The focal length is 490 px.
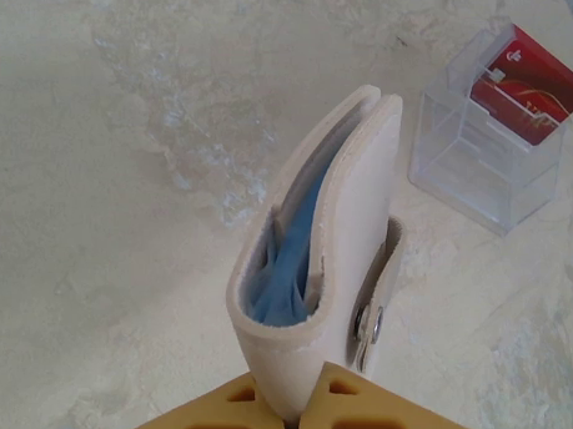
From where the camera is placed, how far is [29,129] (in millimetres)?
241

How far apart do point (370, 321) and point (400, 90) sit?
1.031 ft

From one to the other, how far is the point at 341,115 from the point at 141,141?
192mm

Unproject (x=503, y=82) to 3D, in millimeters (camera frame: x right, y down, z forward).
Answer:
(167, -101, 372)

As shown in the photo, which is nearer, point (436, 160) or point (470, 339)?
point (470, 339)

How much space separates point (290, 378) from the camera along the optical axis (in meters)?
0.067

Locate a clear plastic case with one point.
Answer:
(472, 160)

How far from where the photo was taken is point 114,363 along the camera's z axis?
225mm

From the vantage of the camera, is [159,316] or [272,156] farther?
[272,156]

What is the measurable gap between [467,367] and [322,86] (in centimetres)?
22.2

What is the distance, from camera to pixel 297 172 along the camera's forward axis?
8.8 cm

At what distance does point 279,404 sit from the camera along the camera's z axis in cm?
7.3

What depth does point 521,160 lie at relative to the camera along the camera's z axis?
0.431 metres

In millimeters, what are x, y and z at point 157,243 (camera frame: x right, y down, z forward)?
(-67, 15, 254)

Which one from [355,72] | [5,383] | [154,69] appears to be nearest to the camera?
[5,383]

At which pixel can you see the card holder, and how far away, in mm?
(322, 230), 76 mm

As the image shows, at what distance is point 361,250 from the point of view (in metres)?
0.105

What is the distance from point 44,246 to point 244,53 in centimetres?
18.0

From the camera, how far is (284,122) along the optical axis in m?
0.324

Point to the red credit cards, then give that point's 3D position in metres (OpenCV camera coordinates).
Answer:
(528,71), at (0.184, -0.108, 0.366)
